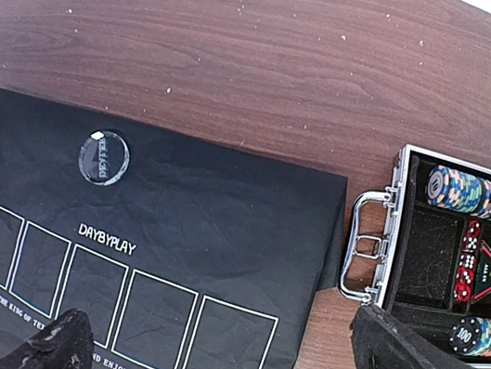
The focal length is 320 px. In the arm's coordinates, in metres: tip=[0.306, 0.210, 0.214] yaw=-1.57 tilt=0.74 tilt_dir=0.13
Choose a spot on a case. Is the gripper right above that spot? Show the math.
Case: pixel (418, 251)
Spot straight below the gripper: (246, 287)
Offset right in the image: about 0.176 m
Offset up in the image: about 0.018 m
Image right, in the arm's axes = (cos(yaw), sin(yaw)) = (cos(-1.57), sin(-1.57)) = (0.001, -1.000)
Image up, in the arm's axes = (-sin(yaw), cos(yaw)) = (1.000, 0.001)
Move = offset right * image right + offset up * image up = 0.176 * (0.001, -1.000) + 0.018 * (1.000, 0.001) = (0.018, -0.176) m
Goal = tip + move = (0.306, 0.210) + (0.018, -0.176) = (0.324, 0.034) m
Distance to move = sqrt(0.018^2 + (-0.176)^2) = 0.177 m
Lined up (within 0.02 m)? 0.177 >= 0.02, so no
